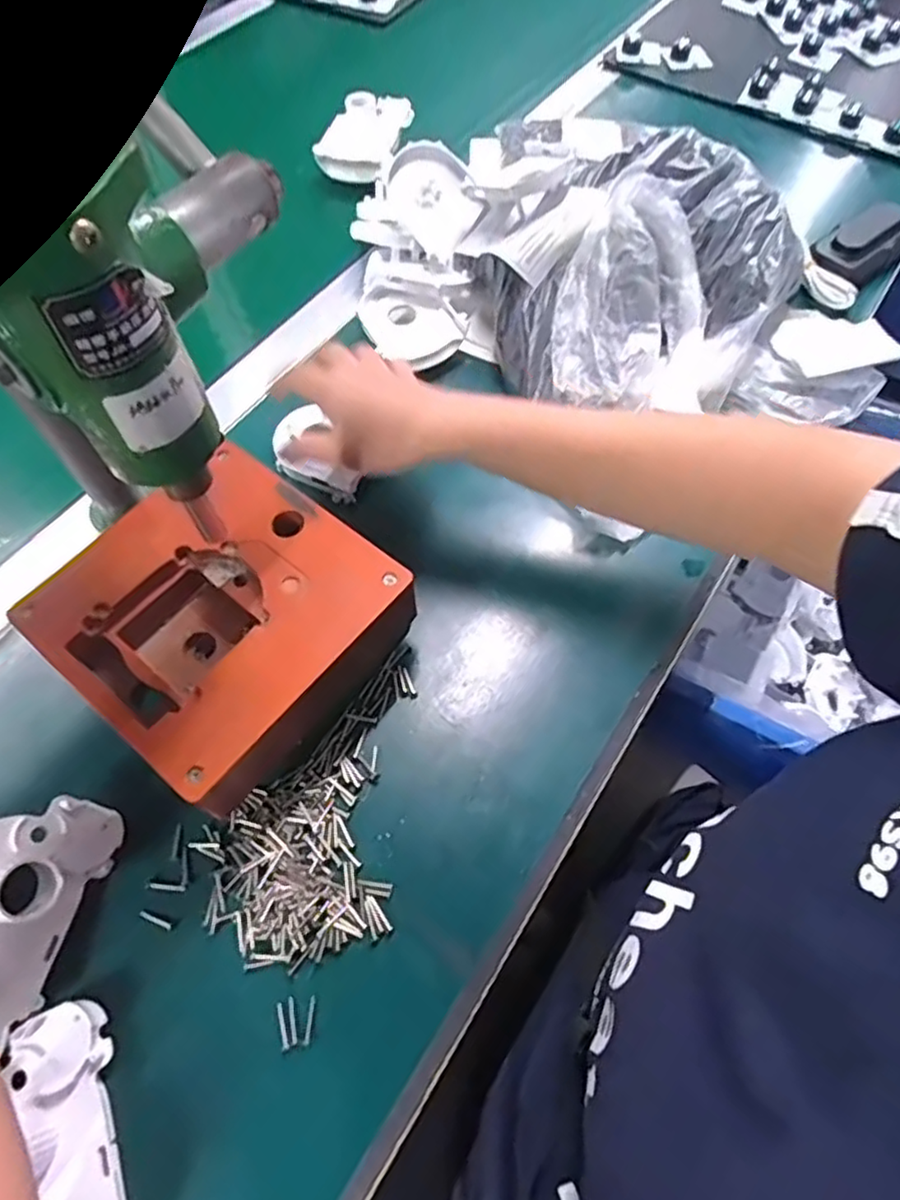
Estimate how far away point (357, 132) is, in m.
0.592
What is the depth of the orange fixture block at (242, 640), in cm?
36.2
